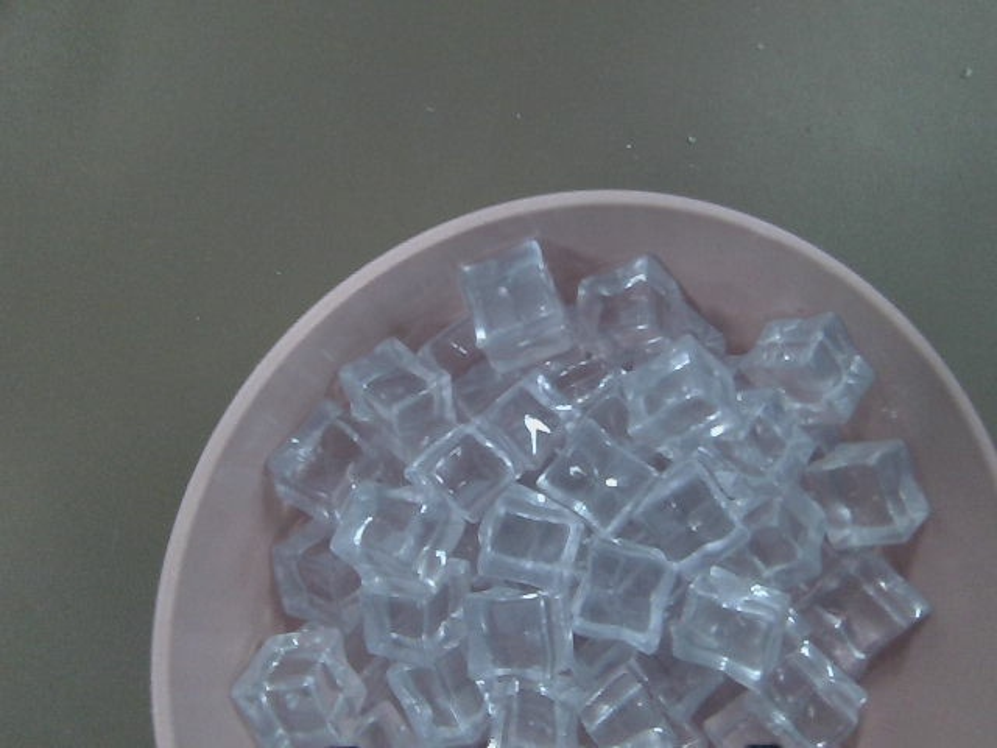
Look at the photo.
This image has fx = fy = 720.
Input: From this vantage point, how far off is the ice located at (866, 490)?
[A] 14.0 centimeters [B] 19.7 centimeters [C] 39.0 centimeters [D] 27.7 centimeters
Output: B
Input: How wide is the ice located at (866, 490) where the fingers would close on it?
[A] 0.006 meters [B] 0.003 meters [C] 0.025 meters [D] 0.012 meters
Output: C
